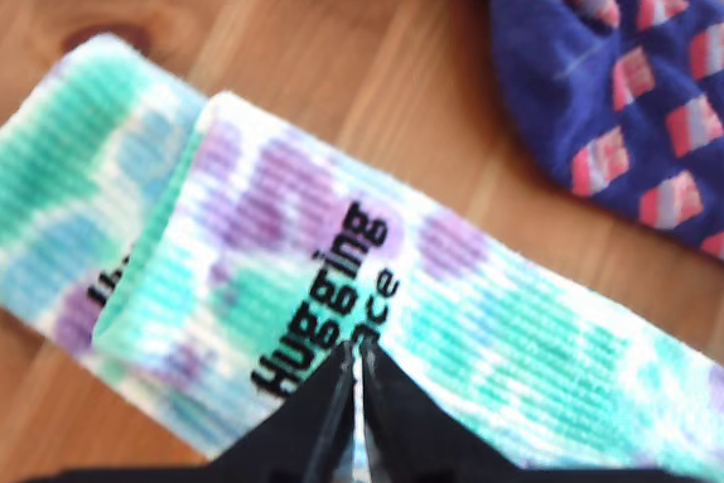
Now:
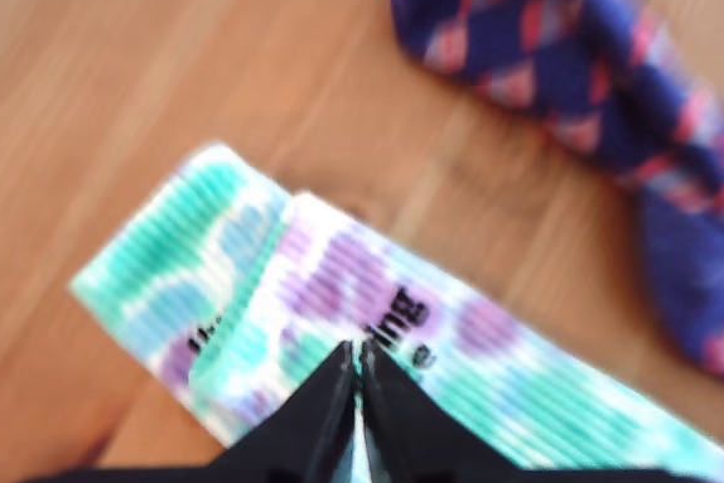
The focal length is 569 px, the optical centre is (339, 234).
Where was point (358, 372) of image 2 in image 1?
on the gripper
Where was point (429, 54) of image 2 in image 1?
out of view
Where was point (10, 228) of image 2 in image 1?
out of view
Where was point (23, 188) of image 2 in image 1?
out of view
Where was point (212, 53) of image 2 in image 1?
out of view
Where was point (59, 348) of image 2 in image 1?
out of view
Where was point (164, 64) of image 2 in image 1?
out of view
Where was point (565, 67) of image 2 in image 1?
out of view
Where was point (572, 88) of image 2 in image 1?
out of view
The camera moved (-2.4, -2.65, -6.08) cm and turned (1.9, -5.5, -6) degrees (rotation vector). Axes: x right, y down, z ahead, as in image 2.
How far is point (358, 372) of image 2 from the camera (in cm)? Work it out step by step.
Same point in image 1: it moves with the camera, so can't triangulate
Depth by eye ≈ 11.6 cm
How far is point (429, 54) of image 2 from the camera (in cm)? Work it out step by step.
Same point in image 1: out of view, so can't triangulate
Depth by eye ≈ 23.6 cm
